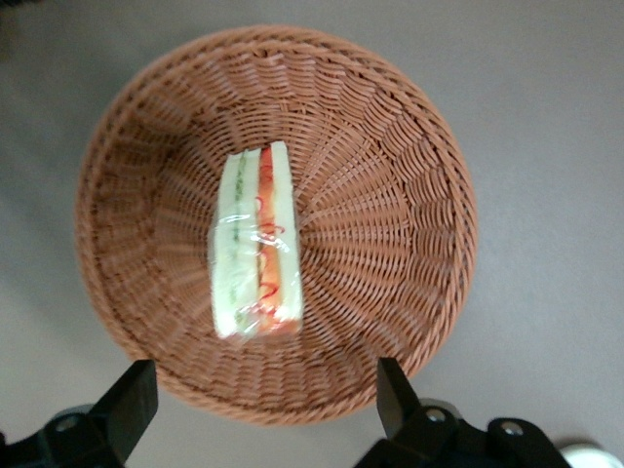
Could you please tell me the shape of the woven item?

Round and bowl-like

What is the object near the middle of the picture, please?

A sandwich in clear wrapping

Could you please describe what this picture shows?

A plastic-wrapped sandwich lies in a round brown wicker basket on a plain grey surface, with two black gripper fingers visible at the bottom.

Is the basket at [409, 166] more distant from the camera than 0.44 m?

no

